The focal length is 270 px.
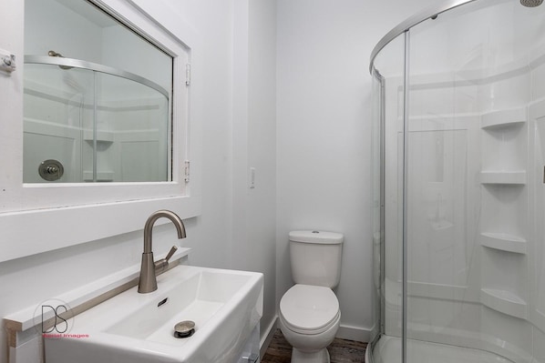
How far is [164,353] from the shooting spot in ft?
1.71

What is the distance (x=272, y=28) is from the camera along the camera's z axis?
79.5 inches

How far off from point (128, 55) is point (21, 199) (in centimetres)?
59

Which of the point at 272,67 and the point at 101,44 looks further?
the point at 272,67

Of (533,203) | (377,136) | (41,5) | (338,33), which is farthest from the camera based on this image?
(338,33)

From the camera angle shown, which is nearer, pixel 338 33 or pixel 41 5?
pixel 41 5

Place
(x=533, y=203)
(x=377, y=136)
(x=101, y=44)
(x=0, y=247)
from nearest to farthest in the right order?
(x=0, y=247), (x=101, y=44), (x=533, y=203), (x=377, y=136)

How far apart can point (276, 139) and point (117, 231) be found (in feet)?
4.89

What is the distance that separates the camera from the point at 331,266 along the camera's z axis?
6.07 ft

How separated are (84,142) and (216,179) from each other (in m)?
0.69

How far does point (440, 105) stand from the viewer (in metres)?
1.27

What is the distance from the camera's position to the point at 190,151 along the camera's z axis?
1.19 meters

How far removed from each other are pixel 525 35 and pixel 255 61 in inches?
50.9

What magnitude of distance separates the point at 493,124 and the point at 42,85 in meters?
1.62

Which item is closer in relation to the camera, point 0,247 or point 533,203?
point 0,247

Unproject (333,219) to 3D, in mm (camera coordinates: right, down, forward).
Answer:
(449, 282, 2026)

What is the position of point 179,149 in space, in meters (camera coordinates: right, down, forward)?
(-0.38, -0.13, 1.14)

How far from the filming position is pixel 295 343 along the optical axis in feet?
4.50

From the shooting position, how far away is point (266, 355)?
178cm

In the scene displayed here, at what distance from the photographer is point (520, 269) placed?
1.16 m

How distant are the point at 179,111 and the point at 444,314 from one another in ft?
5.01

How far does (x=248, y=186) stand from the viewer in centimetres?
159

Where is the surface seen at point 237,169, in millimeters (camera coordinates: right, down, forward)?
(-201, -69, 1580)
